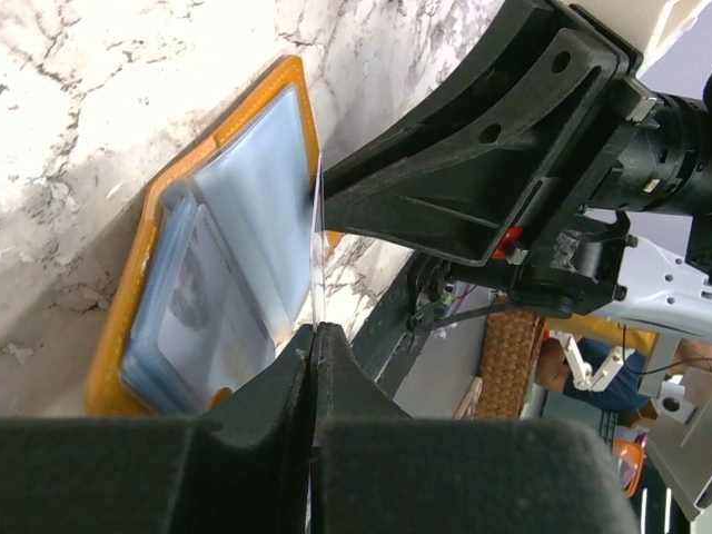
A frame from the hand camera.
Estimate the true distance between the point at (104, 63) and the point at (610, 117). Measure in inches. Roughly is fine. Leave out the unit. Answer: 7
At what distance from the camera does the point at (502, 280) appear? Measure in inches. Roughly is fine. Leave out the unit. Answer: 18
Looking at this photo, would you say the point at (104, 63) is nearer to the camera than the point at (610, 117)? Answer: yes
